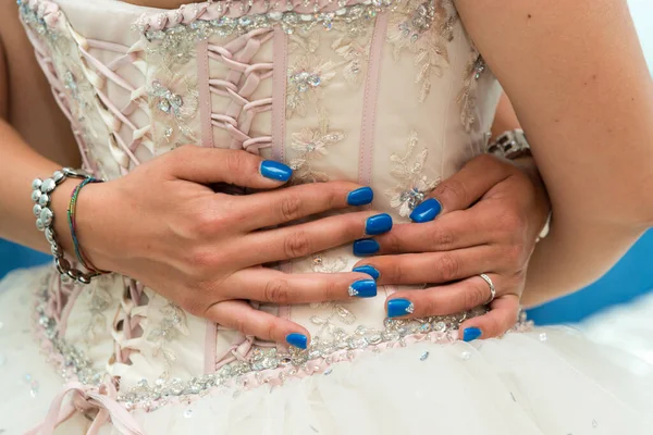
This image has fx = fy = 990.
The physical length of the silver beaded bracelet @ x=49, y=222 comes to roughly 6 centimeters.
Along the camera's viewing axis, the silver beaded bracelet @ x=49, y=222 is 58 centimeters out.
